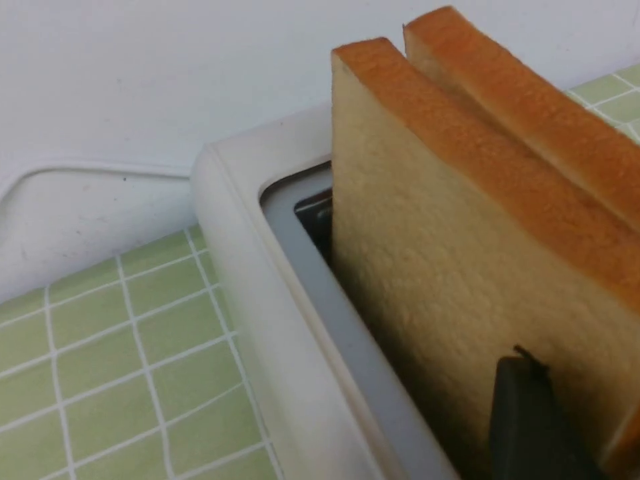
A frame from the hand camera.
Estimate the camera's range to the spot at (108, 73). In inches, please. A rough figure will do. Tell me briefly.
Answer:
Maybe 14 in.
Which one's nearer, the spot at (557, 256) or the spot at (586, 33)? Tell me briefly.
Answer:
Going with the spot at (557, 256).
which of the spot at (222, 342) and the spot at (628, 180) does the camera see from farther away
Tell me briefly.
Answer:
The spot at (222, 342) is deeper.
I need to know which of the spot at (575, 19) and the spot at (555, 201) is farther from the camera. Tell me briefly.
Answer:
The farther one is the spot at (575, 19).
